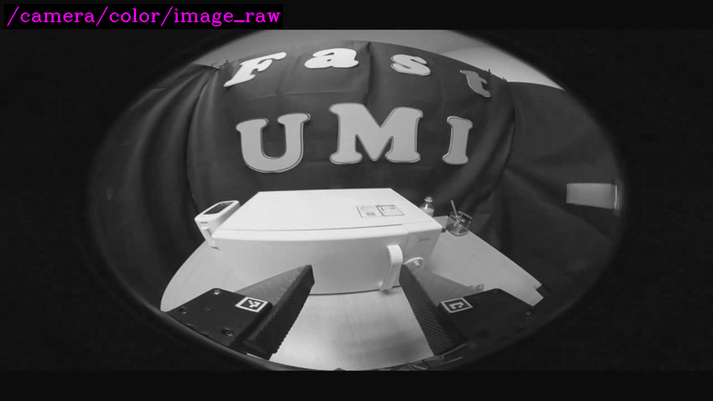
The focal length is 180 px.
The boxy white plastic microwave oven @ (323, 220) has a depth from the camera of 32.8 cm.
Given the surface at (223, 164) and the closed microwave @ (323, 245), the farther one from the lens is the surface at (223, 164).
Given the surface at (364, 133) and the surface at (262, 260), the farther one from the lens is the surface at (364, 133).
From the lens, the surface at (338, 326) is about 29.9 cm away.
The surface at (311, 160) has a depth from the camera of 65.9 cm.
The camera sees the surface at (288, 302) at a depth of 9.5 cm.
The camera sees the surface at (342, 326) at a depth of 29.9 cm.
